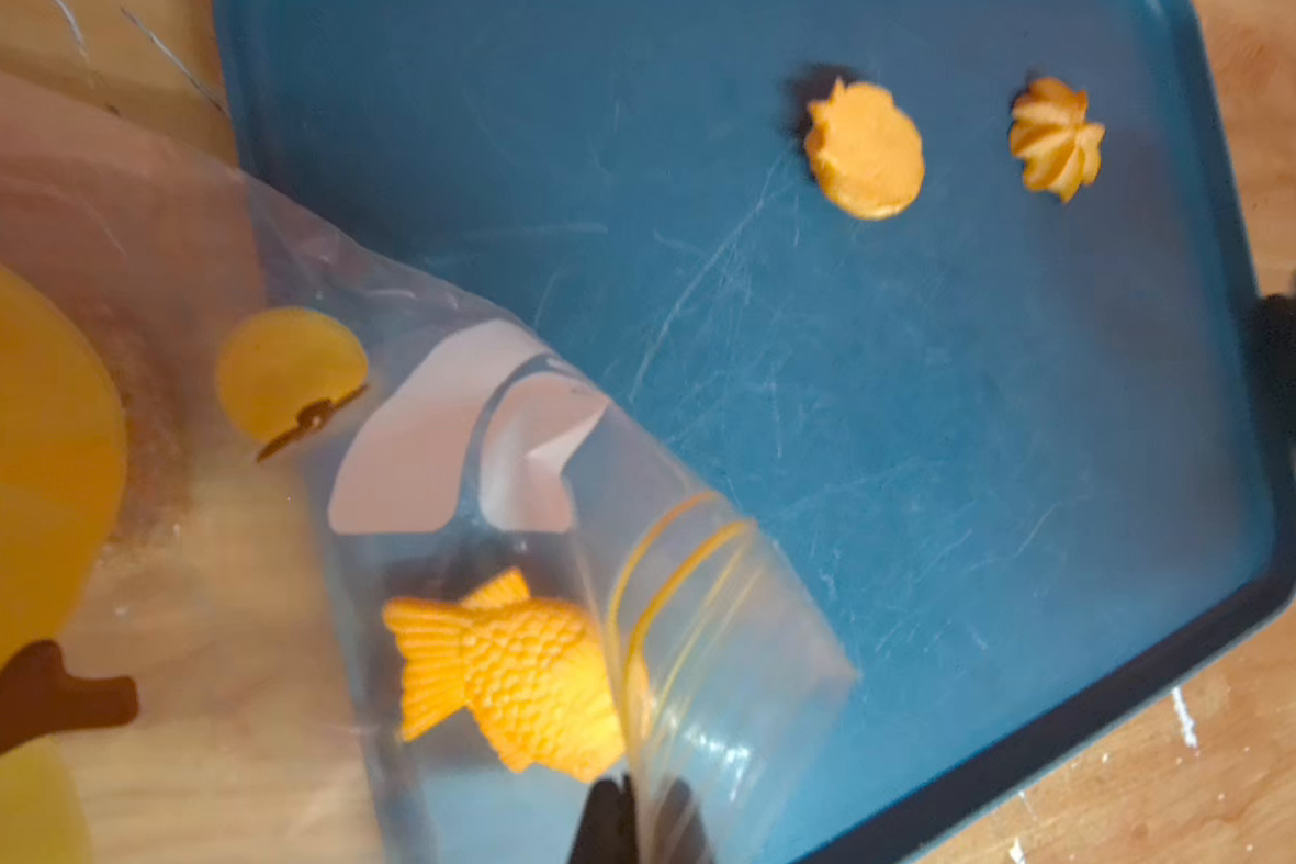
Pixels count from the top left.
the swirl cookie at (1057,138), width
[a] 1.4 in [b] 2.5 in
[a]
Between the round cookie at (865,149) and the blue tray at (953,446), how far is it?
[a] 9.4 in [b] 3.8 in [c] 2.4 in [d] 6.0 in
[b]
